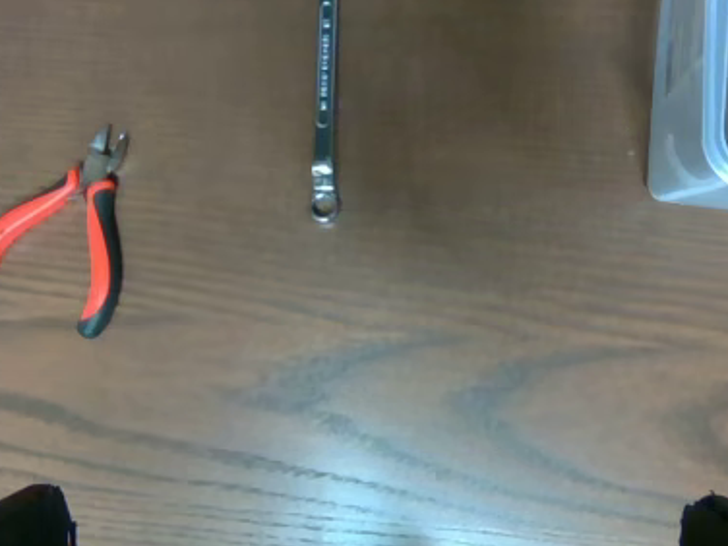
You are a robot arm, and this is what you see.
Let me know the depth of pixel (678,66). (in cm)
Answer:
26.9
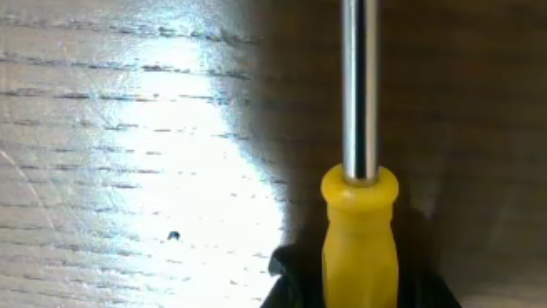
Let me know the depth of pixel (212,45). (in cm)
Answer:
7.7
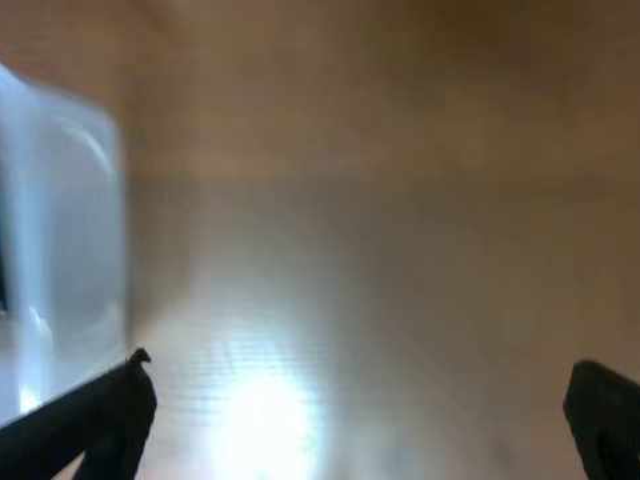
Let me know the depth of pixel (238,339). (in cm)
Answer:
29.6
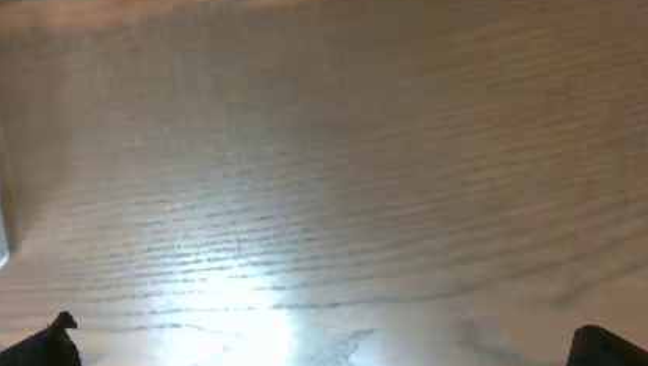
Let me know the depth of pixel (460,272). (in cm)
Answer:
28.0
